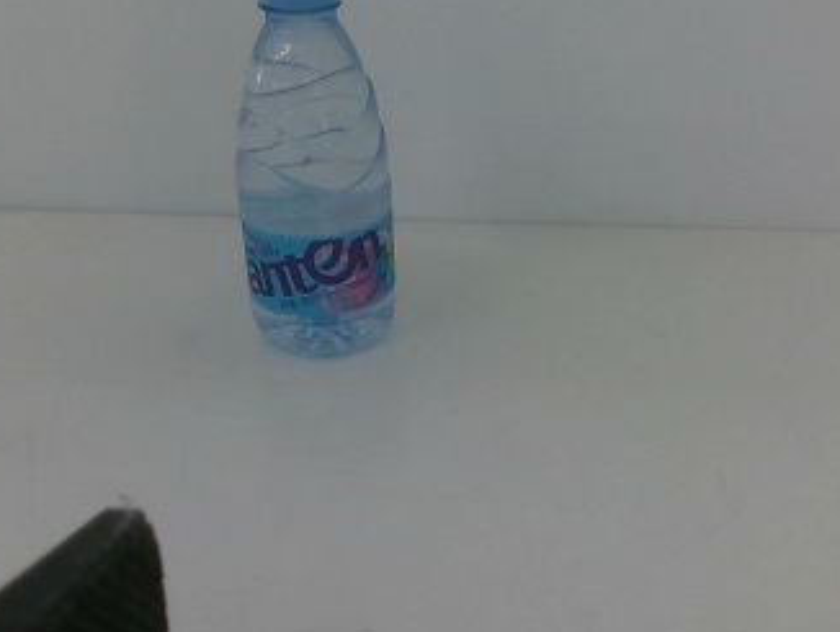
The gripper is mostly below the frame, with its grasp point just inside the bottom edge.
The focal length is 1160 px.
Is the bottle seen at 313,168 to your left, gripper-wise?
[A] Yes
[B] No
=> A
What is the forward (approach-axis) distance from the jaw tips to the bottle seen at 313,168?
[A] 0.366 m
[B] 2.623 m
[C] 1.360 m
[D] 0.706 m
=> A
